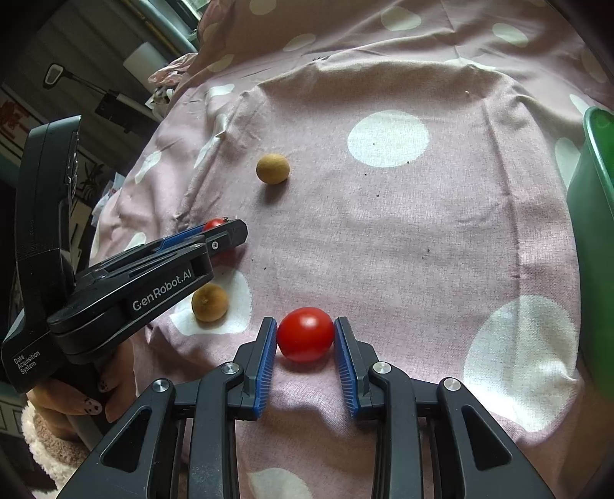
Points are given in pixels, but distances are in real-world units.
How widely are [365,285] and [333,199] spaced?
0.221ft

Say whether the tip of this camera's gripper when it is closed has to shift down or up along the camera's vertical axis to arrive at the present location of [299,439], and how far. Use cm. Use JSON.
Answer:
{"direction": "down", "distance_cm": 6.0}

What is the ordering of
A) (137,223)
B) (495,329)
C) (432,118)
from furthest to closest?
(137,223)
(432,118)
(495,329)

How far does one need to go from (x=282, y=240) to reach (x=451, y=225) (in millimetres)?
115

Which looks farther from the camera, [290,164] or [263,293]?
[290,164]

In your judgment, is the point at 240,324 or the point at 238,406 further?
the point at 240,324

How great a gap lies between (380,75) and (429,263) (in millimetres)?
186

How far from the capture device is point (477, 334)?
0.095 m

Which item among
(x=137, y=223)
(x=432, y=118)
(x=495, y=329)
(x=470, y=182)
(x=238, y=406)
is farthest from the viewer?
(x=137, y=223)

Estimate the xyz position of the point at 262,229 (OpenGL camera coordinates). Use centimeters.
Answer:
(-3.3, 2.6, -17.8)

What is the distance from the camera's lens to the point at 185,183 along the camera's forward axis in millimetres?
205

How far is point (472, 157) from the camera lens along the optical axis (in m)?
0.126

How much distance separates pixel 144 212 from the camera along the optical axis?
26.3cm

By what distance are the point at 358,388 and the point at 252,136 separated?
0.239 meters

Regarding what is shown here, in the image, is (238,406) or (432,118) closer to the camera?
(238,406)

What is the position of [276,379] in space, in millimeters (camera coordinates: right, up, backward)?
(-15, -56, -104)

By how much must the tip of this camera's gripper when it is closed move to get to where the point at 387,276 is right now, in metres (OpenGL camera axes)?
(0.045, 0.029, -0.002)

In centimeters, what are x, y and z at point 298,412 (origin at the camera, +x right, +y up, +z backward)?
(-0.3, -6.6, -9.0)

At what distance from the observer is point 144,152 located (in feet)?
1.195

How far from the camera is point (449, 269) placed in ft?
0.381

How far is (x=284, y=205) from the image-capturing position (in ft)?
0.585

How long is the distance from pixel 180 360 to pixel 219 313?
4.8 cm

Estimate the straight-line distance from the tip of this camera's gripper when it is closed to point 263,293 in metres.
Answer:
0.045

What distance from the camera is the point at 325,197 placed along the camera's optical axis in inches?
6.56

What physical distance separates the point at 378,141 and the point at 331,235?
3.65 inches

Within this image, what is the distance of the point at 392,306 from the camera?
123 millimetres

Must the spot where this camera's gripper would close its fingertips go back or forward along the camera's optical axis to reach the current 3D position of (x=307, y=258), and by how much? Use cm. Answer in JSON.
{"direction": "forward", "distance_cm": 2.6}
